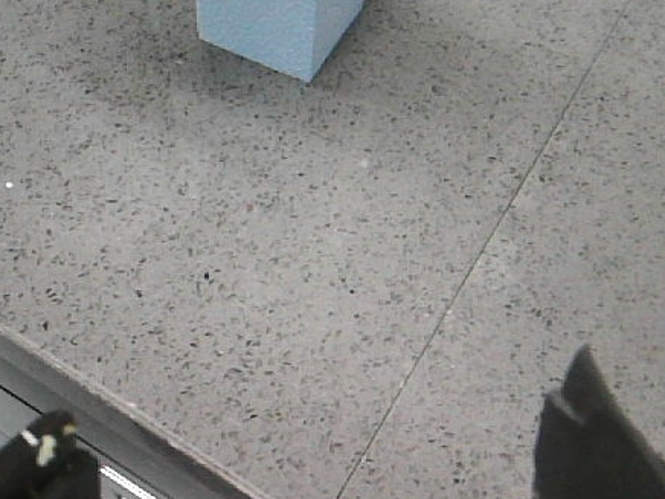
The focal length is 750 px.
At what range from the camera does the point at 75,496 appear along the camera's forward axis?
0.105m

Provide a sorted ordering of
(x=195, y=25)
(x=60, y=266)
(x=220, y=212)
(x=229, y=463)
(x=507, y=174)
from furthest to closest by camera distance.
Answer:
(x=195, y=25)
(x=507, y=174)
(x=220, y=212)
(x=60, y=266)
(x=229, y=463)

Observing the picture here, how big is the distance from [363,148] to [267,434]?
0.135m

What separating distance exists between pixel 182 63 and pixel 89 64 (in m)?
0.042

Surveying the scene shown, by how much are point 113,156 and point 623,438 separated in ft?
0.858

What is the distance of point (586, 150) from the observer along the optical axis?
34.2 centimetres

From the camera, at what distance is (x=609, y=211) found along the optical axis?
0.325m

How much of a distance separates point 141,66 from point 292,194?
10.0cm

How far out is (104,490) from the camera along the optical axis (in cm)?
48.3

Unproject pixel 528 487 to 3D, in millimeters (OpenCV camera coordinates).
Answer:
(66, 80, 258)

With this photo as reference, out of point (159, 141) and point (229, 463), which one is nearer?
point (229, 463)

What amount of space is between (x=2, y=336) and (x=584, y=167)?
0.820 feet

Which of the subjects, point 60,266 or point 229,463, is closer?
point 229,463

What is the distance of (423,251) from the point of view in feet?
1.001

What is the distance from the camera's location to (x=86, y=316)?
0.276m

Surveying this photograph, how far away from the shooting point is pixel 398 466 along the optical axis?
0.844ft

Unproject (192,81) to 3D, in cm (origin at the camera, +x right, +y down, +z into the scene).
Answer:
(-6.4, -7.7, 34.3)

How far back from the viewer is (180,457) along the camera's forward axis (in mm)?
258

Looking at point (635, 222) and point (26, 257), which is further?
point (635, 222)

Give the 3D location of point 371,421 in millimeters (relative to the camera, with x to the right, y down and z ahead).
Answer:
(14, 61, 264)

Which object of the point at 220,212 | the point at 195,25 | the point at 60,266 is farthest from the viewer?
the point at 195,25

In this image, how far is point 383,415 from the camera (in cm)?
26.6

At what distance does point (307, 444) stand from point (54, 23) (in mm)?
236
